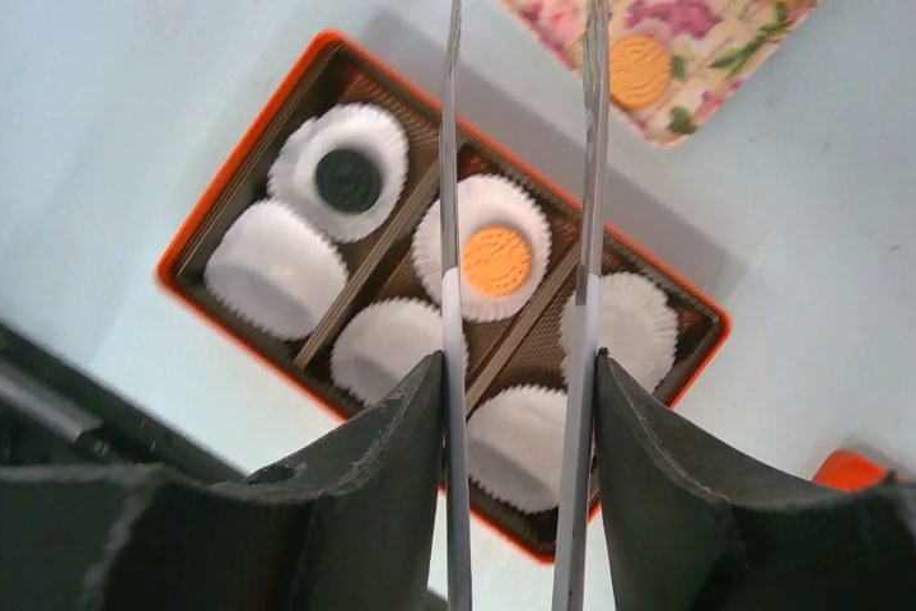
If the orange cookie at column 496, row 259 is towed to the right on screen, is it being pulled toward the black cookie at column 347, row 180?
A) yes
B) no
B
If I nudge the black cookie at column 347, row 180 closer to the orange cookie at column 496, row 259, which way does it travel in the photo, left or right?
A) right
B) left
A
